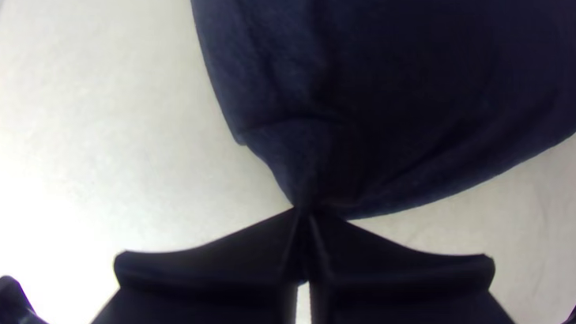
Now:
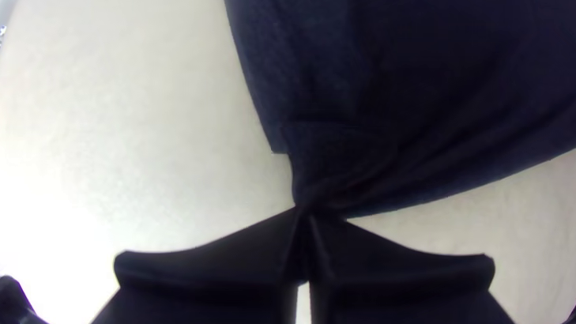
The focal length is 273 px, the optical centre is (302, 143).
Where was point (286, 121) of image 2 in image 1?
[245, 109]
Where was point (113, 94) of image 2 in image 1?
[89, 89]
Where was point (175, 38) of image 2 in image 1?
[145, 34]
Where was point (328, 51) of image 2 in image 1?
[288, 42]
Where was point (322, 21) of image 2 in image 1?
[284, 13]
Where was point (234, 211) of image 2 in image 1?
[196, 196]
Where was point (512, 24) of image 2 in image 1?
[483, 12]
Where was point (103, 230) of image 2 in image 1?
[80, 217]
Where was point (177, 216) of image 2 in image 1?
[145, 201]
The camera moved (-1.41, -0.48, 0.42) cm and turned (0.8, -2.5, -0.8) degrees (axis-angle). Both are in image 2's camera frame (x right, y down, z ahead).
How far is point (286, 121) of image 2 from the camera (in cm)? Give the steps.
In image 1: (245, 109)
Lens distortion: small
With the camera's turn undone = (245, 109) rotated by (-0.8, 2.5, 0.8) degrees = (258, 112)
Shift in x = 258 − 286 = -28 px
Pixels from centre = 258 − 302 = -44 px
Depth = (focal length × move right − pixels from centre × move ahead) / shift = (273 × (-1.41) − (-44) × 0.42) / (-28) = (-384.93 − (-18.48)) / (-28) = -366.45 / (-28) = 13.1 cm
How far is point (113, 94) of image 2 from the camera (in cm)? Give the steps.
In image 1: (89, 89)
Lens distortion: too large to triangulate
Depth ≈ 12.5 cm
